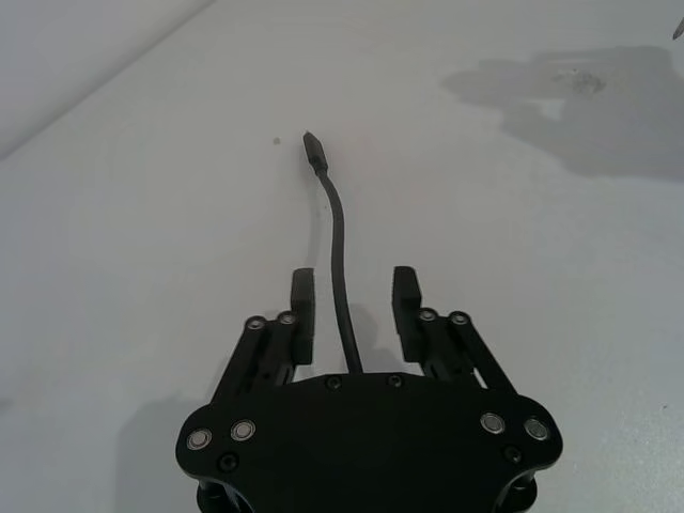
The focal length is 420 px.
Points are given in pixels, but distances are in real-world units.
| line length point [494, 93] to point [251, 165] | 0.176 metres. |
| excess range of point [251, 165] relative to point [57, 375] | 0.048 metres. |
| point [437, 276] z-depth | 0.231 metres. |
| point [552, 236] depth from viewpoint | 0.231 metres. |
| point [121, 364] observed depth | 0.250 metres. |
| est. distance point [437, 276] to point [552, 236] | 0.067 metres. |
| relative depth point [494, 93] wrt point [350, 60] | -0.044 metres. |
